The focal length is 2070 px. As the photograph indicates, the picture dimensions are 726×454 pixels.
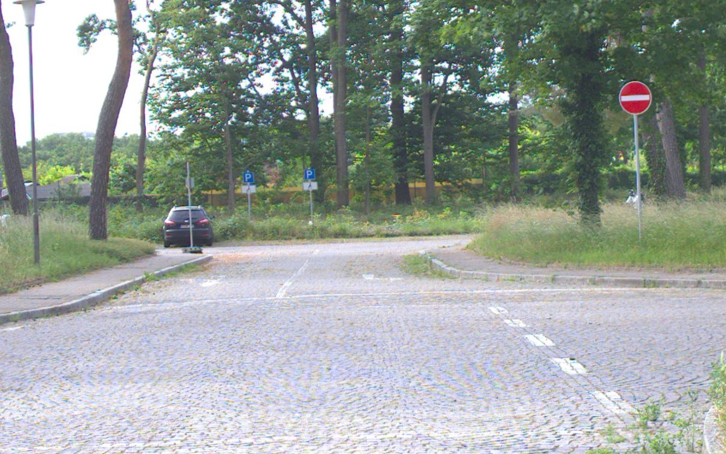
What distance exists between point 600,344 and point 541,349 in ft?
2.50

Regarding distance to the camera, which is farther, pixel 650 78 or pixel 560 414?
pixel 650 78

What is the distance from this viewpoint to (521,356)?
18.5 meters

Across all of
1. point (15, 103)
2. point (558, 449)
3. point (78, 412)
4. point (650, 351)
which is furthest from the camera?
point (15, 103)

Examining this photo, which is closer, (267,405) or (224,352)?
(267,405)

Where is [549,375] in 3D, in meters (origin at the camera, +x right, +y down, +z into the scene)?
(1.52, 1.20, 16.91)

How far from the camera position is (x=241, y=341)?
21.6 metres

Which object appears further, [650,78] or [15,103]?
[15,103]

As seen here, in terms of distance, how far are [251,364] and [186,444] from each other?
5805mm

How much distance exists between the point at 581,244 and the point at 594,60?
151 inches

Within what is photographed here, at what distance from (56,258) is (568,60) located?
10861 mm

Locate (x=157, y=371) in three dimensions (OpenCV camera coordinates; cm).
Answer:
(-178, 125, 1803)

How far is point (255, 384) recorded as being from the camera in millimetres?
16561

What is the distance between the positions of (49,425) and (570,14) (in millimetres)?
26201

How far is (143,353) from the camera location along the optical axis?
2043cm

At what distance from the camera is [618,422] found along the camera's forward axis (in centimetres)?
1336

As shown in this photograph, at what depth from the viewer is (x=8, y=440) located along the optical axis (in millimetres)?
13298

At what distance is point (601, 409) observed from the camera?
14.2 metres

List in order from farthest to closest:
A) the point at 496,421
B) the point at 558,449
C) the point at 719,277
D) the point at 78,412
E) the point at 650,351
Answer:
the point at 719,277, the point at 650,351, the point at 78,412, the point at 496,421, the point at 558,449

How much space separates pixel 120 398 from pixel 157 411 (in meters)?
1.06

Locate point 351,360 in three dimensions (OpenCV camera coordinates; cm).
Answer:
(-10, 119, 1859)

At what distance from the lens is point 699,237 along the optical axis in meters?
36.0

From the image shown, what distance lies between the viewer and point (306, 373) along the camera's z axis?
1750 centimetres
